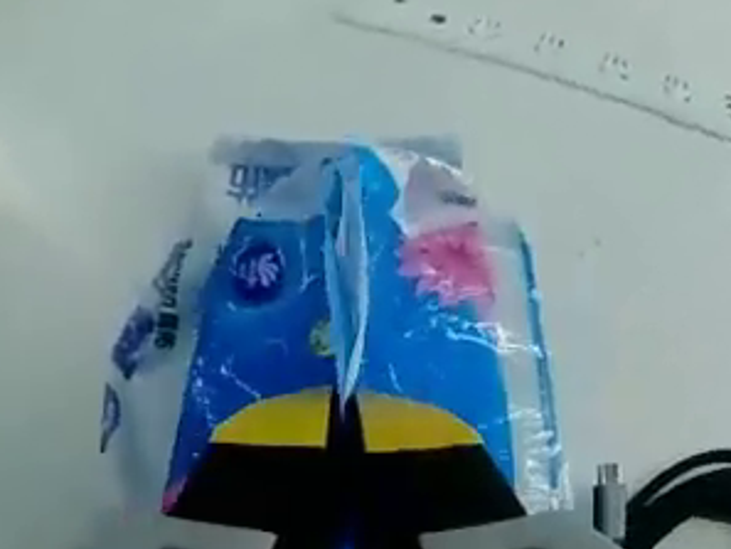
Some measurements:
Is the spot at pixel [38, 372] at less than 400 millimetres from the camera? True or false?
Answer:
true
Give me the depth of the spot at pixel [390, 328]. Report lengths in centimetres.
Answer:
Somewhere near 12 centimetres.
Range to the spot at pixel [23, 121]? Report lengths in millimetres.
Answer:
Estimated at 247 millimetres.
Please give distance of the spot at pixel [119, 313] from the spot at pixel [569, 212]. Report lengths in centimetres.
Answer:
Just about 19 centimetres.
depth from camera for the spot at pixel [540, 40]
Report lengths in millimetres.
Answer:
Estimated at 280 millimetres.
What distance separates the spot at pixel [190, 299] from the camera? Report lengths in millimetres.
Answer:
It's 175 millimetres away.
